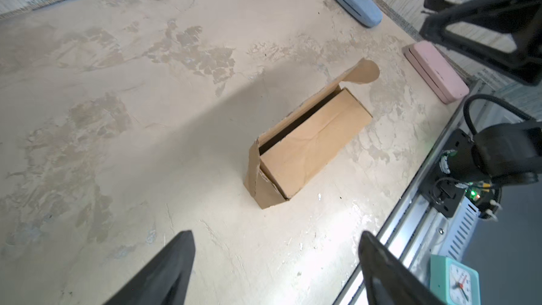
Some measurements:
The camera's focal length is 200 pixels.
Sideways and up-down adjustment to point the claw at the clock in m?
Right 0.280 meters and down 0.256 meters
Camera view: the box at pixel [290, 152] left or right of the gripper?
Right
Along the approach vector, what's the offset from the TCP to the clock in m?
0.113 meters
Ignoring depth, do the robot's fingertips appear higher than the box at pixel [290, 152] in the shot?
No
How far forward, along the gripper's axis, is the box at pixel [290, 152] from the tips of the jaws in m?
0.118 meters
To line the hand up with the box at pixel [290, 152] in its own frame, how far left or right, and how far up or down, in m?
Right 0.020 meters and down 0.030 meters
